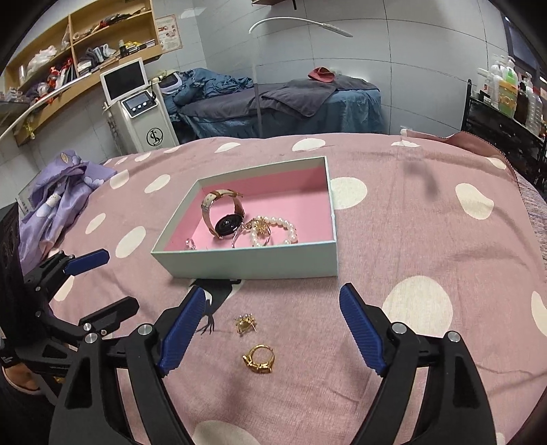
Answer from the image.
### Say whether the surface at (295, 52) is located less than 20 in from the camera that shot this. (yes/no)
no

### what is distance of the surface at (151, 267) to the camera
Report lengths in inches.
The depth is 9.8 in.

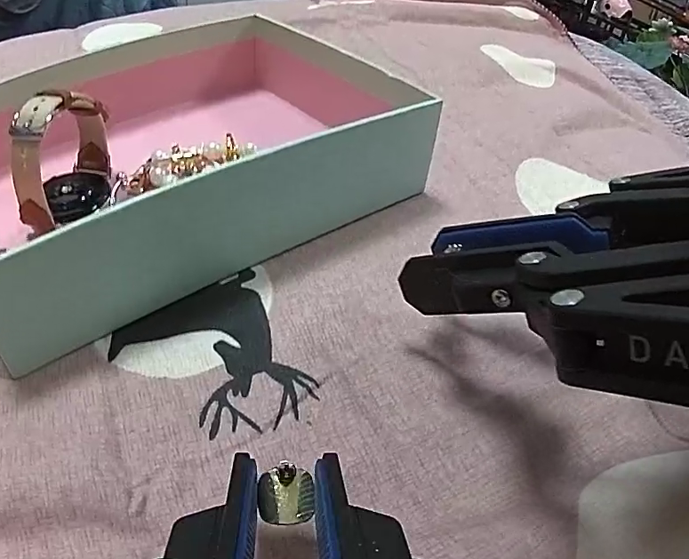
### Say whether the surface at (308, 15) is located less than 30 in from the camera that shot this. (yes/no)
yes

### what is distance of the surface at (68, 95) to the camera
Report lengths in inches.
The depth is 7.5 in.

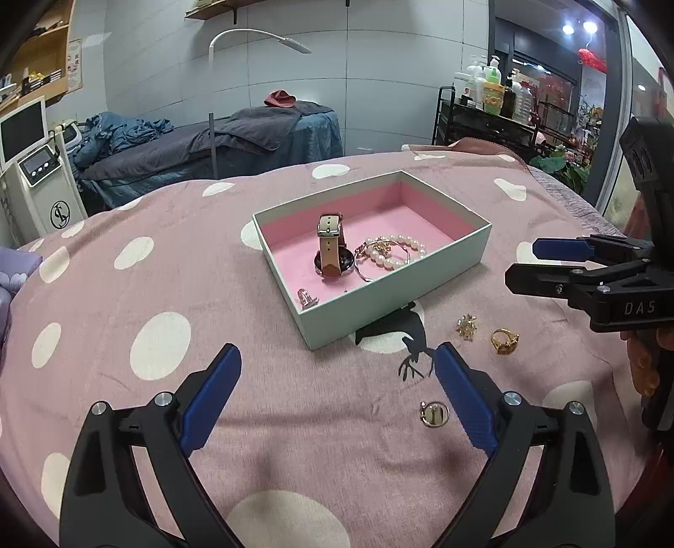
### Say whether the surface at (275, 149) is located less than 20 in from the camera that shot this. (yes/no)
no

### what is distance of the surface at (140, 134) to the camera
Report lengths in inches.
The depth is 42.2 in.

